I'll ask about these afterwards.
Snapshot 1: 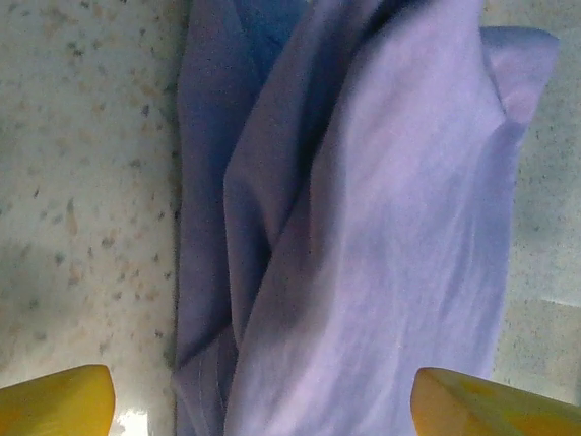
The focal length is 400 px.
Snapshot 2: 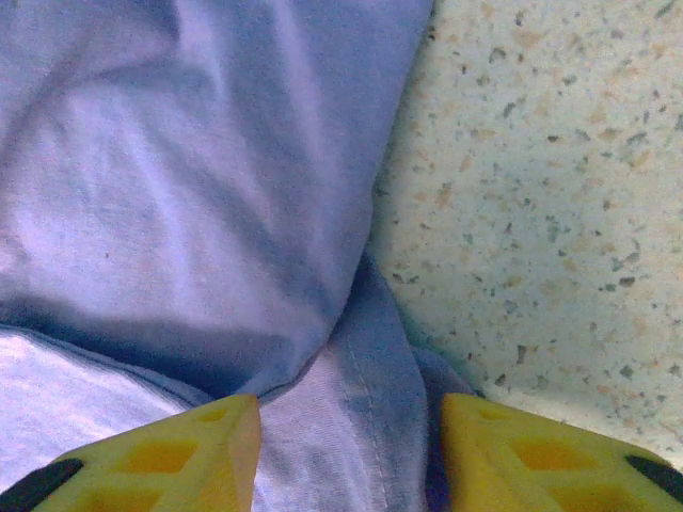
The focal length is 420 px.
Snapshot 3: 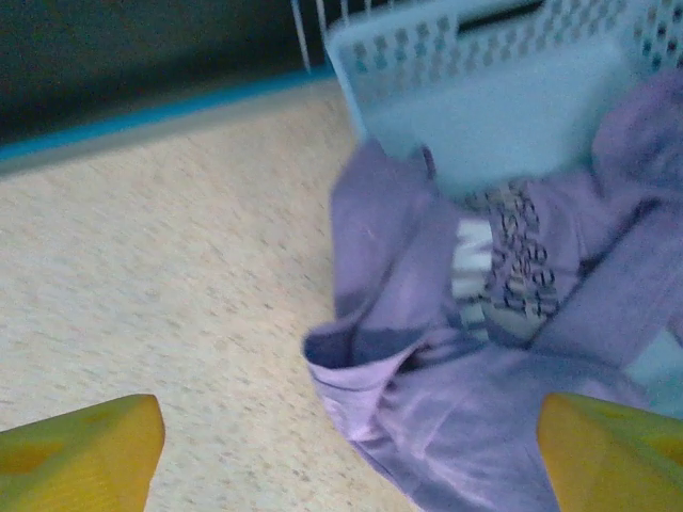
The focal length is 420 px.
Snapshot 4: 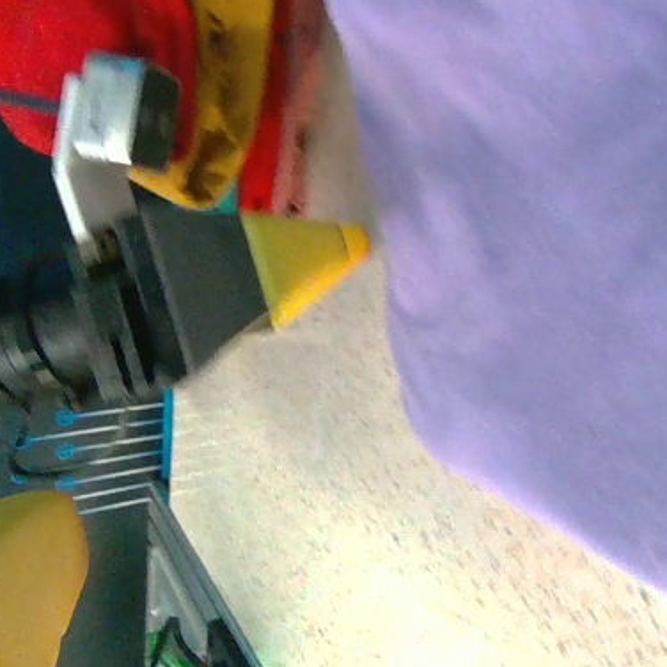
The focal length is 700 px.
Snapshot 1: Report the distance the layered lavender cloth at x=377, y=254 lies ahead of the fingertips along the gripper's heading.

4.5 centimeters

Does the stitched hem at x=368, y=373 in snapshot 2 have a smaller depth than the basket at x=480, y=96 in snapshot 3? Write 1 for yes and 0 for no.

1

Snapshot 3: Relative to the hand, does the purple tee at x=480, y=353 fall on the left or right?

right

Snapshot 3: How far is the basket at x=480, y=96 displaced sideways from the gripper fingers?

10.8 centimeters right

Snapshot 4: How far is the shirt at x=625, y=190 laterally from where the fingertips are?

6.0 centimeters right

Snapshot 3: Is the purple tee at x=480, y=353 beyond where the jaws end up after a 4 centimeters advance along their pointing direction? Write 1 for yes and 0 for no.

1

